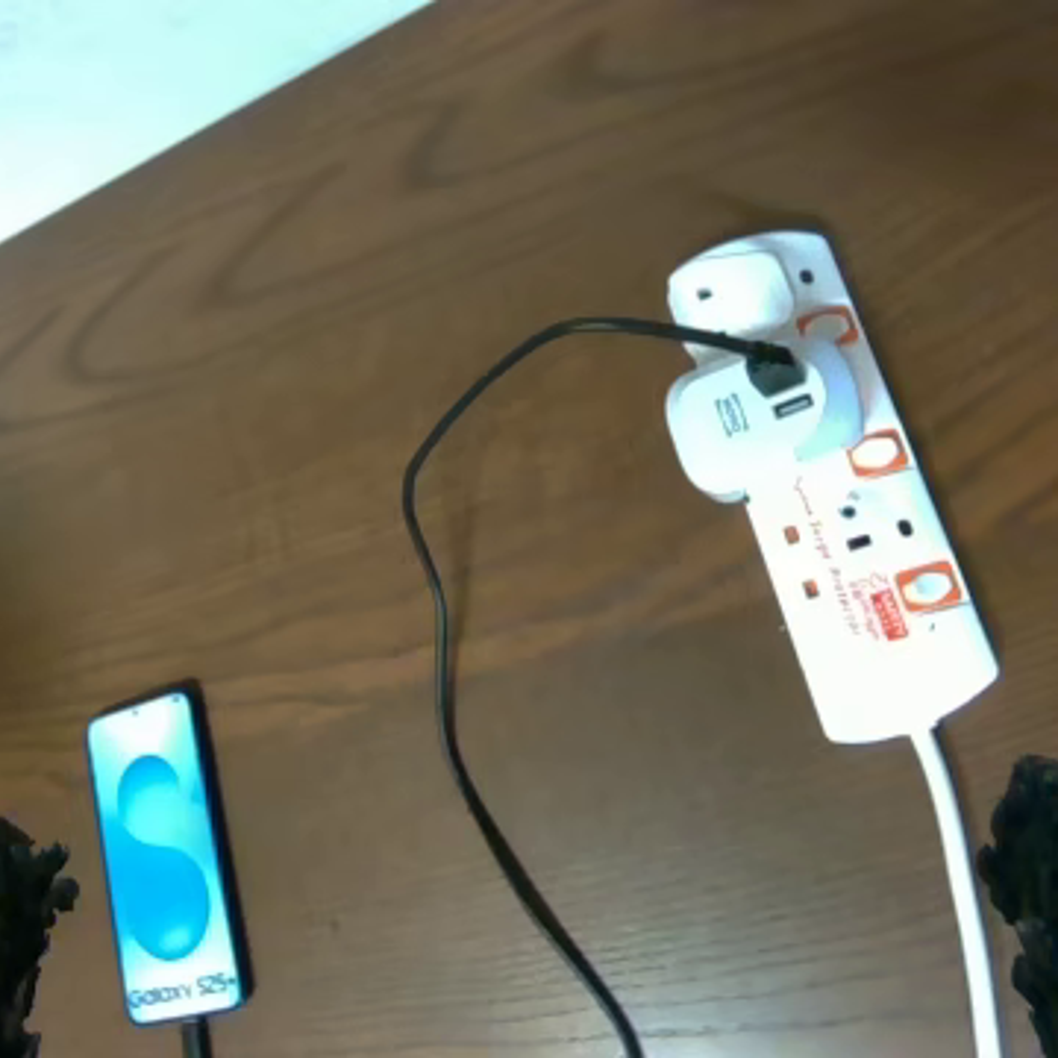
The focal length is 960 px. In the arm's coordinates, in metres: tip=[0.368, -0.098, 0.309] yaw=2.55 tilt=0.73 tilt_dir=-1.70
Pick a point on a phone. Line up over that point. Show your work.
Phone: at (151, 753)
Spot straight below the gripper: (779, 768)
Gap right in the image ~ -0.313 m
Gap up in the image ~ 0.002 m
Image right, in the arm's axes = (cos(yaw), sin(yaw)) = (cos(2.55), sin(2.55)) = (-0.830, 0.558)
Image up, in the arm's axes = (-sin(yaw), cos(yaw)) = (-0.558, -0.830)
Move = gap right * image right + gap up * image up = -0.313 * (-0.830, 0.558) + 0.002 * (-0.558, -0.830) = (0.259, -0.176) m
New position = tip + move = (0.368, -0.098) + (0.259, -0.176) = (0.627, -0.274) m
Length of the move = sqrt(0.259**2 + (-0.176)**2) = 0.313 m
Lined up before moving (within 0.02 m)? 0.313 >= 0.02, so no
